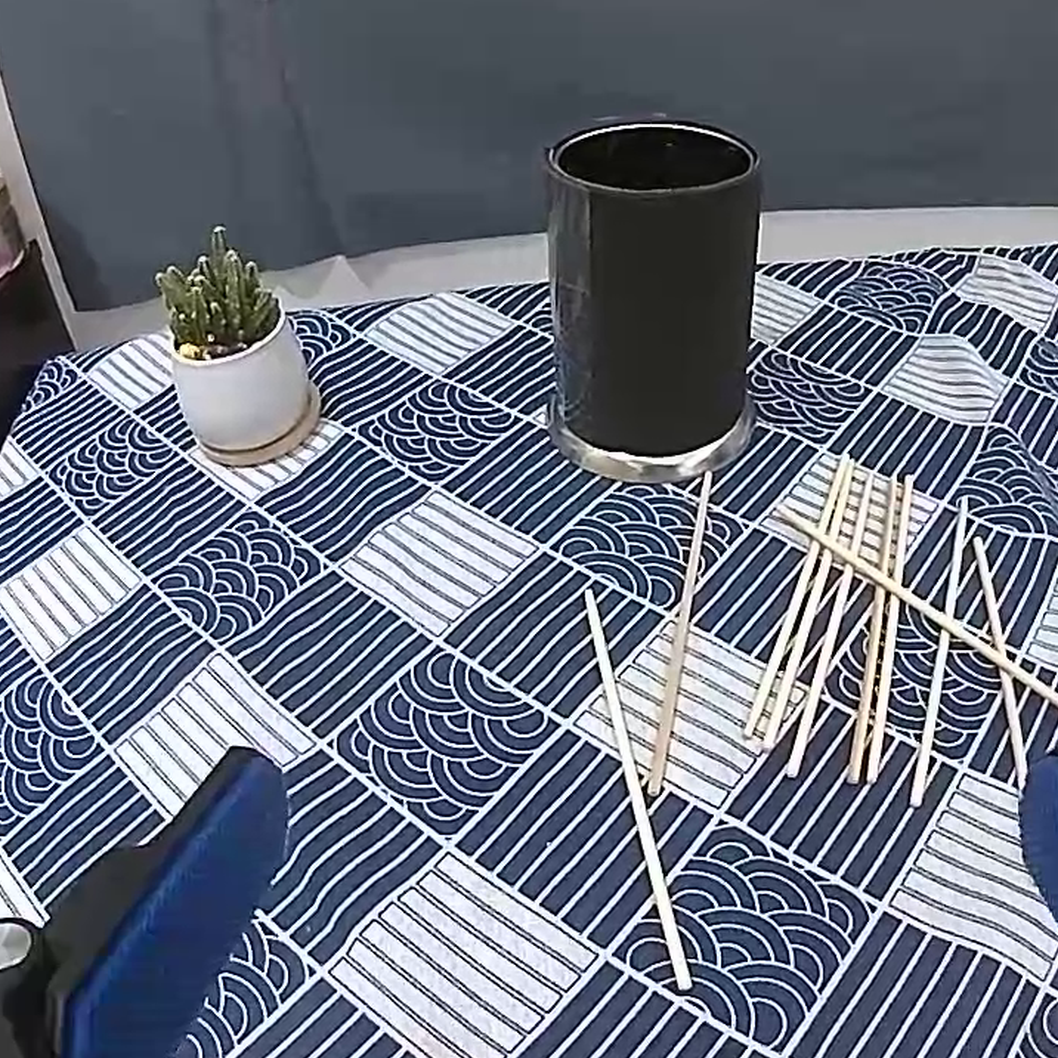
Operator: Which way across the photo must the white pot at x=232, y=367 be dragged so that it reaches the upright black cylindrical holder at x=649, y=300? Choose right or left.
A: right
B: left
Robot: A: right
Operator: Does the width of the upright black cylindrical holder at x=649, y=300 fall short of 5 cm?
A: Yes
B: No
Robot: B: No
